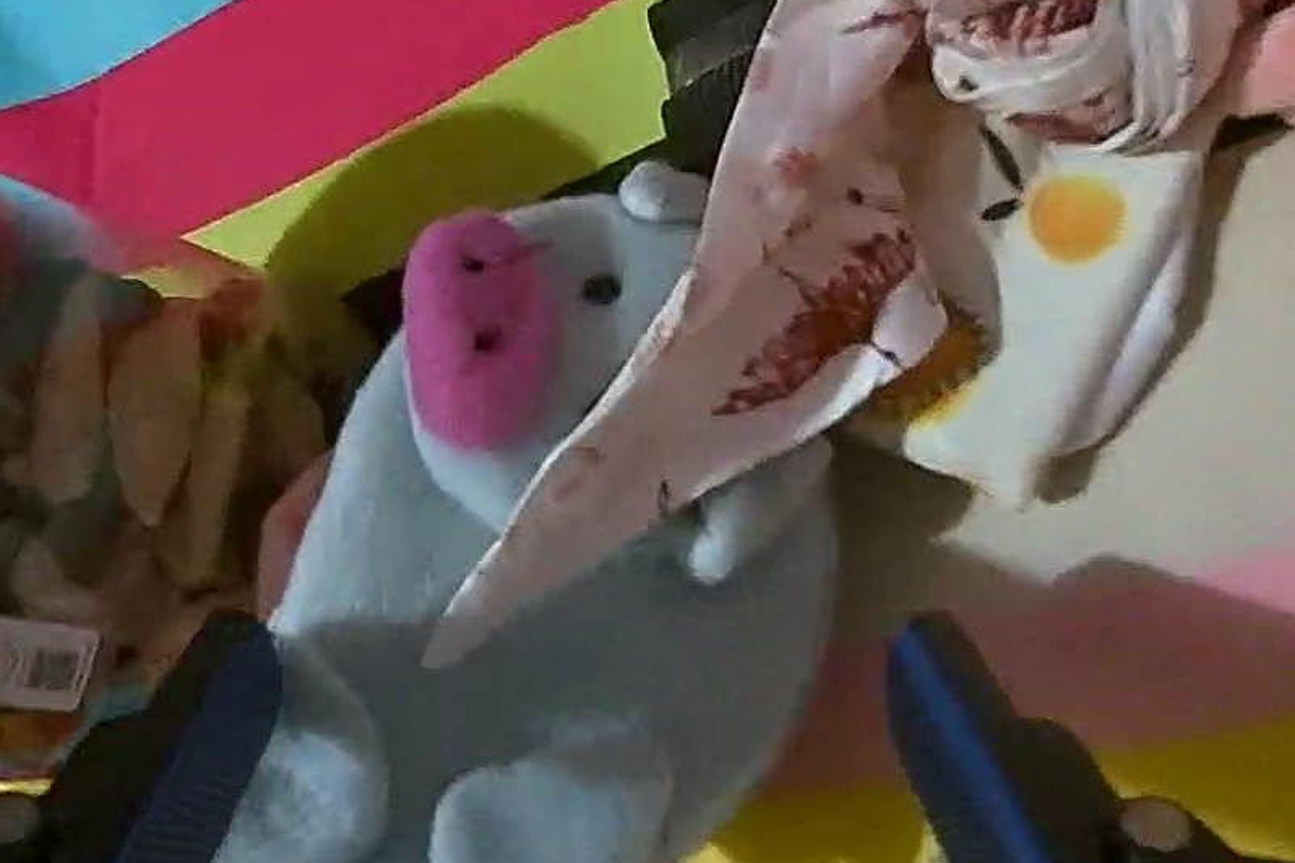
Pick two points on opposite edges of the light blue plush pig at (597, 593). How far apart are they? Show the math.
Real size: about 7.3 cm
Opposite edges: (323, 491), (814, 674)
Apparent size = sqrt((814 - 323)^2 + (674 - 491)^2) = 524 px
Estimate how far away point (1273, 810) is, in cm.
10.0
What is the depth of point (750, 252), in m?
0.12
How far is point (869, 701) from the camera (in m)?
0.14
